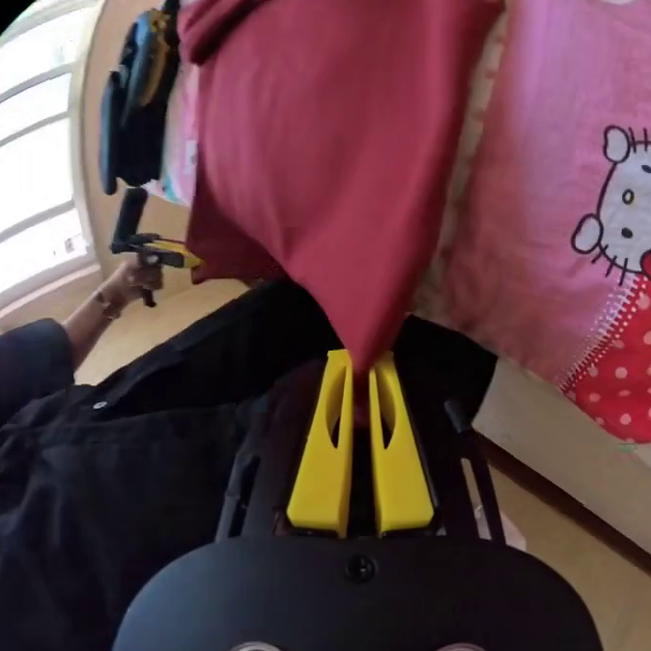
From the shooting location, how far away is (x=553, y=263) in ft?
0.413

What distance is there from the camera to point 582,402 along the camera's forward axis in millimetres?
134

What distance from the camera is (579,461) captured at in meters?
0.623

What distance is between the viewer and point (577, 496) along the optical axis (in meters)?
0.635

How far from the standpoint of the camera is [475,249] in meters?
0.165

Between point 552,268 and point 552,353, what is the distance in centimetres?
6.3

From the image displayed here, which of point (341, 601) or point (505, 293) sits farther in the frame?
point (505, 293)

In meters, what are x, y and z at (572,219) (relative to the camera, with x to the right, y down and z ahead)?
(0.139, -0.067, 0.109)

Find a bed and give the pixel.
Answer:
(630, 467)

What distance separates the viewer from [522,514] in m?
0.660

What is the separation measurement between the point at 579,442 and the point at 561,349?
0.950 meters

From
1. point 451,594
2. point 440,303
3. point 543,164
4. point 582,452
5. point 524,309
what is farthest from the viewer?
point 582,452

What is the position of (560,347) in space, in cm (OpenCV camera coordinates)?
(16.2, 1.0, 14.1)

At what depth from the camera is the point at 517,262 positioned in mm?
145

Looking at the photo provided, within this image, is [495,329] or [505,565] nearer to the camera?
[505,565]

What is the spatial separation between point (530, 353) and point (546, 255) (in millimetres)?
78

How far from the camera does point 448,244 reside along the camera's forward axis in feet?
0.593

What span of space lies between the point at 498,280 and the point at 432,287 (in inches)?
2.22
